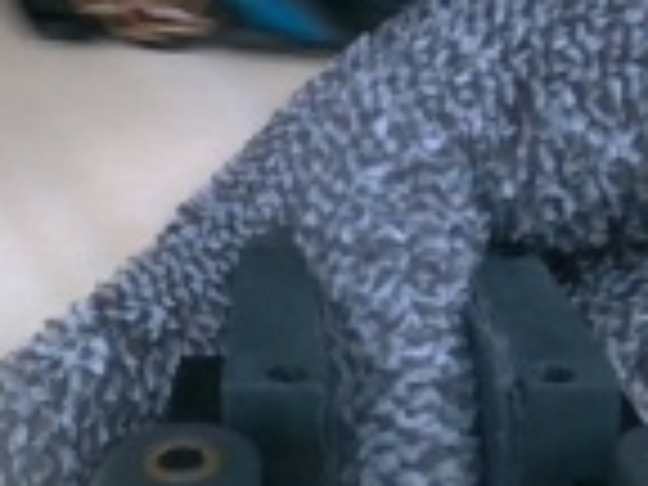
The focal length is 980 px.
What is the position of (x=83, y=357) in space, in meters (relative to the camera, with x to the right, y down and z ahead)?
(-0.022, 0.011, 0.090)

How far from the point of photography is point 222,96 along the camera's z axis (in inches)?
5.80

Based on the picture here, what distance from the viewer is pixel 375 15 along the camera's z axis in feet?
0.442

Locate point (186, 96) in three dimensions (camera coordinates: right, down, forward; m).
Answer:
(-0.021, -0.022, 0.148)

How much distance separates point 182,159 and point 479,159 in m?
0.062

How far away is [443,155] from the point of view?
0.093 m

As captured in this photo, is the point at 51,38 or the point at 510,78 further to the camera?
the point at 51,38

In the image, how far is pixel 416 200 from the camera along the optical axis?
3.58 inches

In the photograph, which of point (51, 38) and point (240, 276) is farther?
point (51, 38)

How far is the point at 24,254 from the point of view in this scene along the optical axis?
14.0 cm

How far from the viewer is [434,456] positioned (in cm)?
8.2

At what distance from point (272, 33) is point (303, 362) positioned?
7.7 centimetres

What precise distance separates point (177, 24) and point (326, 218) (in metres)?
0.064

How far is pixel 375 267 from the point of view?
0.089 metres

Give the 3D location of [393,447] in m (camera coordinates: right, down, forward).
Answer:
(0.006, 0.017, 0.082)

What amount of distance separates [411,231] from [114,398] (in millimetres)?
31

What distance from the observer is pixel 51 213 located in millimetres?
142

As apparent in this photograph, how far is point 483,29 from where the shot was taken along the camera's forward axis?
0.093 meters
